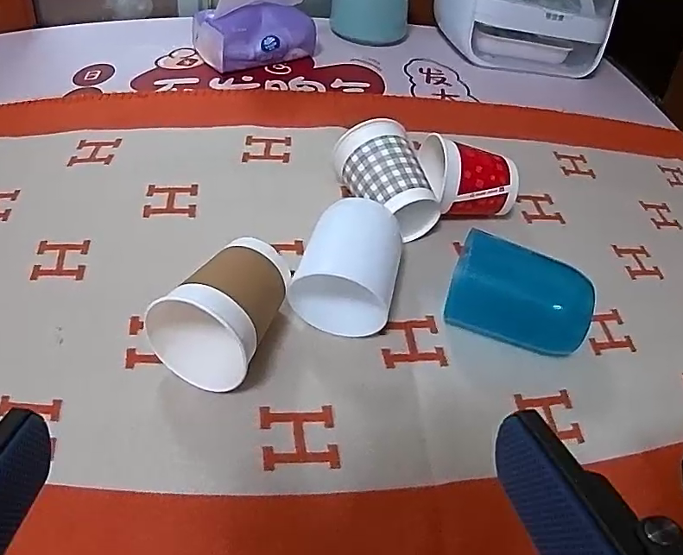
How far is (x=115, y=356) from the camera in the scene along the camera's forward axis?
0.331 metres

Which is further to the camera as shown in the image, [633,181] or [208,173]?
[633,181]

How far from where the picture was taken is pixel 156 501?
271 millimetres

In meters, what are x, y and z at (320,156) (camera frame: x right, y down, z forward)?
(-0.019, -0.117, 0.508)

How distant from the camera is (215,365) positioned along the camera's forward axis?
12.86 inches

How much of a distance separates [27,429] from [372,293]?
0.832 ft

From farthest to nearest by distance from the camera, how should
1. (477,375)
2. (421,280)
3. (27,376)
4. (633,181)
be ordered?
(633,181)
(421,280)
(477,375)
(27,376)

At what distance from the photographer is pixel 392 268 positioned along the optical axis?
0.363 meters

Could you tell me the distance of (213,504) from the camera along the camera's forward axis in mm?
276

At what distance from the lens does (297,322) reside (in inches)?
14.64

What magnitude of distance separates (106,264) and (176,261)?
5.6 centimetres

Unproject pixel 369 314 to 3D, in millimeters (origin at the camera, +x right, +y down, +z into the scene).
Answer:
(18, 24, 347)

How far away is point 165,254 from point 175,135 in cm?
17.3

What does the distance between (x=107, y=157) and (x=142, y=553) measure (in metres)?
0.372

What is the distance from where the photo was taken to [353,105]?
58.6 cm

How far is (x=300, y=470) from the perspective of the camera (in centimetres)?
29.9

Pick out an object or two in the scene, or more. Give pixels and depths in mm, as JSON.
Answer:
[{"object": "blue plastic cup", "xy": [521, 293], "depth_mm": 349}, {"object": "grey checked cup", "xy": [387, 176], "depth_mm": 408}, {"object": "red cup", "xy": [477, 189], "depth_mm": 433}, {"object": "brown sleeved paper cup", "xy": [223, 307], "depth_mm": 289}, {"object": "purple tissue pack", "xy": [253, 38], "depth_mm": 599}, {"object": "white cup", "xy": [350, 268], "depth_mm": 336}]

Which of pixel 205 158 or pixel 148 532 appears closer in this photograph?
pixel 148 532
